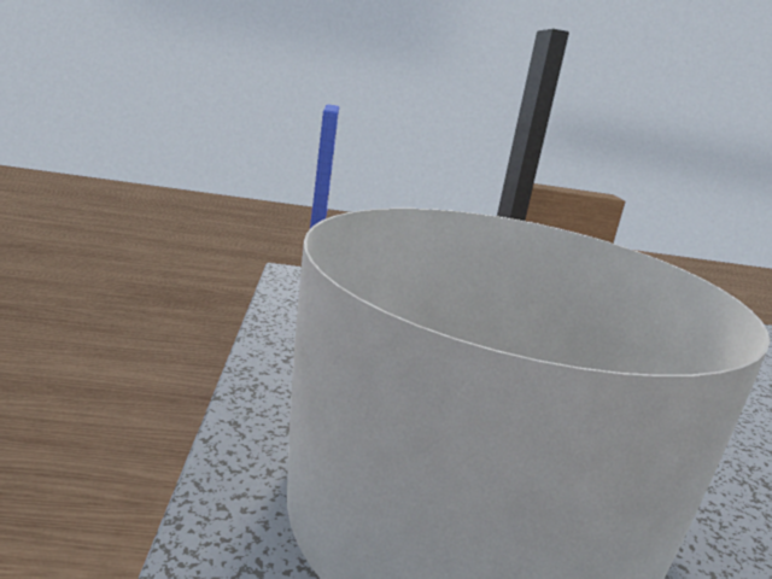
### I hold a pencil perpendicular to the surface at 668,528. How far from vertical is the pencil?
approx. 87°

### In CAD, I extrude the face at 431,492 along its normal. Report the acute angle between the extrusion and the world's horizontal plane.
approx. 2°

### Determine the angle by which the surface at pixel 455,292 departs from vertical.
approx. 2°

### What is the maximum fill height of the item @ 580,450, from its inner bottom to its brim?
approx. 0.133 metres

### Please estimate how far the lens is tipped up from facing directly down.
approx. 70°

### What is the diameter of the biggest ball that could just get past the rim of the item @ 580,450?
approx. 0.206 metres

